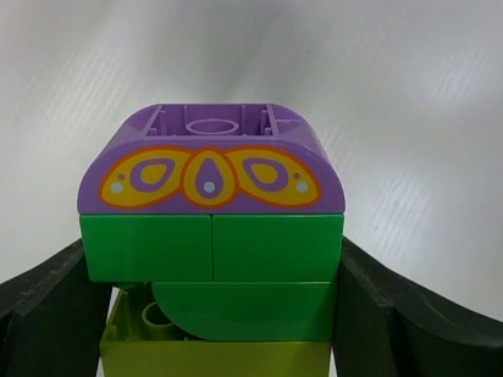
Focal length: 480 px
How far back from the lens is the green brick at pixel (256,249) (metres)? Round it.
Around 0.12 m
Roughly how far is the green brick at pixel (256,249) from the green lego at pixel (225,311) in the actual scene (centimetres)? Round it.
Around 2 cm
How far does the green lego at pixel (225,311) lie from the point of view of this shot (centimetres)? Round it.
Around 12 cm
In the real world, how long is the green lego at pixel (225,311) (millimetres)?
Around 44 mm
